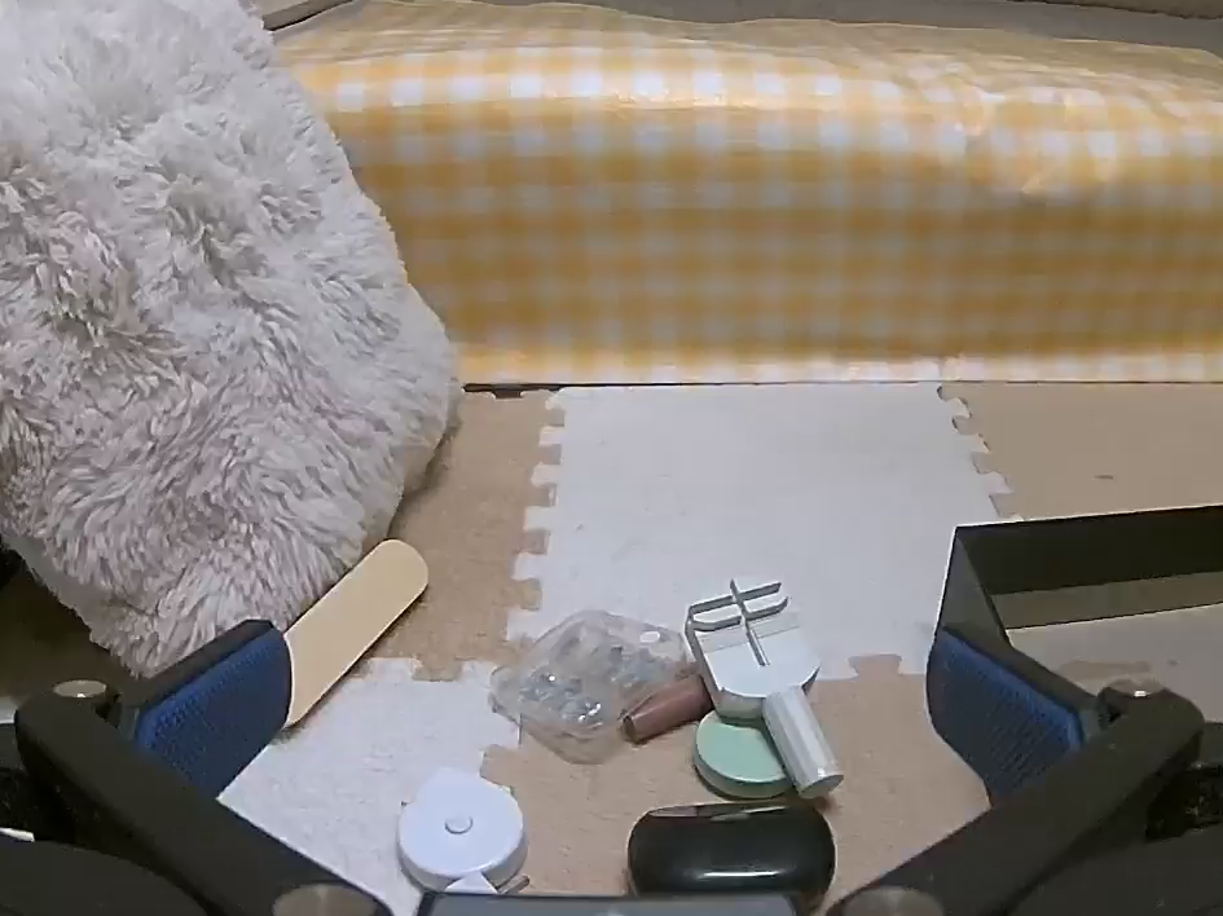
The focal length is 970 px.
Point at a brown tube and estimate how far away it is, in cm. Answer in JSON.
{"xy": [667, 710], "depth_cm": 42.3}
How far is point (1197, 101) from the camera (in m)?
0.608
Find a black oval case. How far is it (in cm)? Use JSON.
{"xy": [731, 849], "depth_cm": 33.4}
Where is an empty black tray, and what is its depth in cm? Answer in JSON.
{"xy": [1169, 626], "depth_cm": 45.1}
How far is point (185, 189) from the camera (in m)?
0.417
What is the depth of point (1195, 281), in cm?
65.0
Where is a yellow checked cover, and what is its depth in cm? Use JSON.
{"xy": [845, 186], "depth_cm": 61.6}
